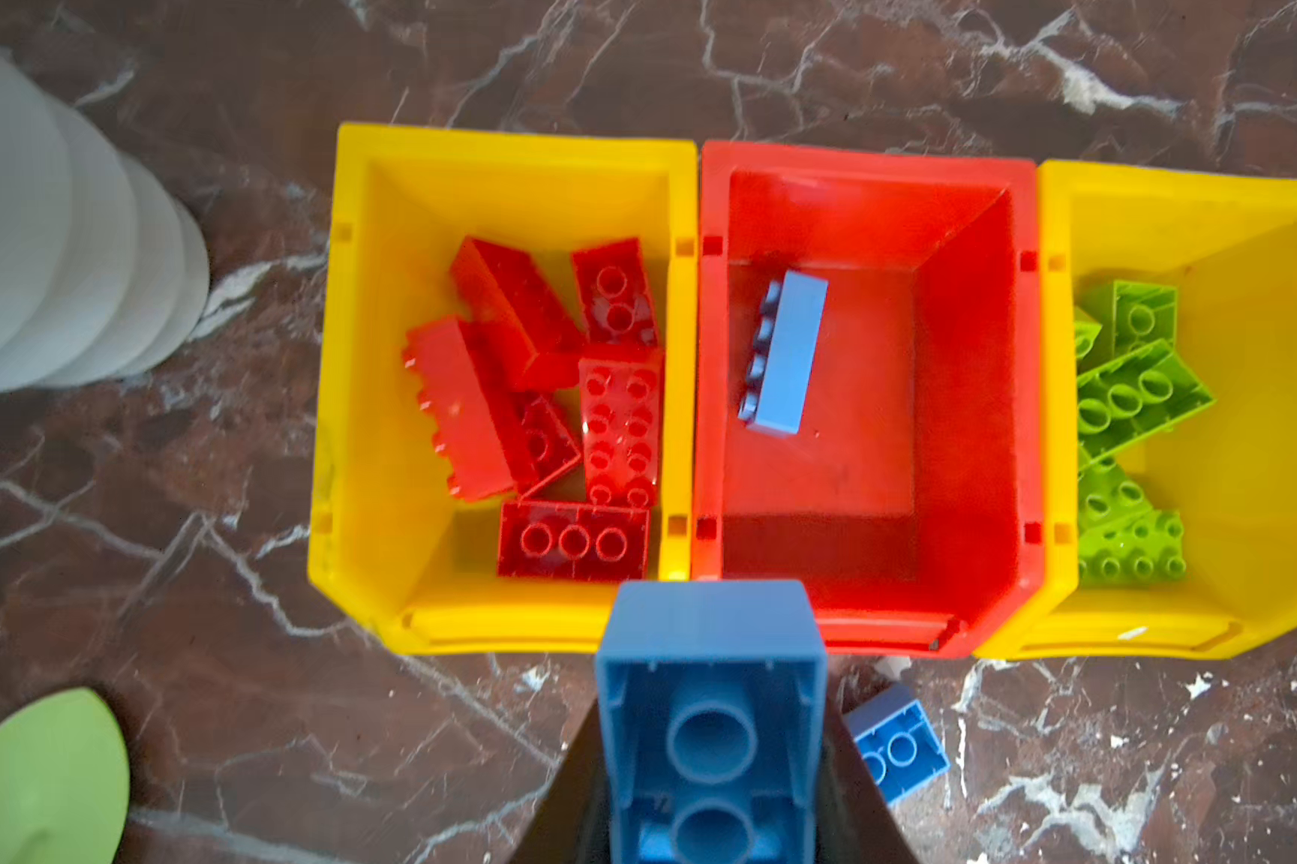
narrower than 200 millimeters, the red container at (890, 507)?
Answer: yes
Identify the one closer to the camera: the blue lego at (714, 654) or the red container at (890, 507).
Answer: the blue lego
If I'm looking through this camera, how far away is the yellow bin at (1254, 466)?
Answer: roughly 210 millimeters
